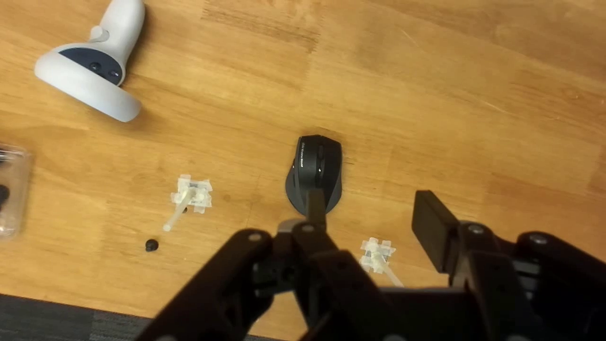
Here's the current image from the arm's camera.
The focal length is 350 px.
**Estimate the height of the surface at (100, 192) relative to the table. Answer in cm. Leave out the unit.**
0

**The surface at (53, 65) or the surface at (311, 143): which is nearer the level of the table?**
surface at (311, 143)

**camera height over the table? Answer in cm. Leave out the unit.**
43

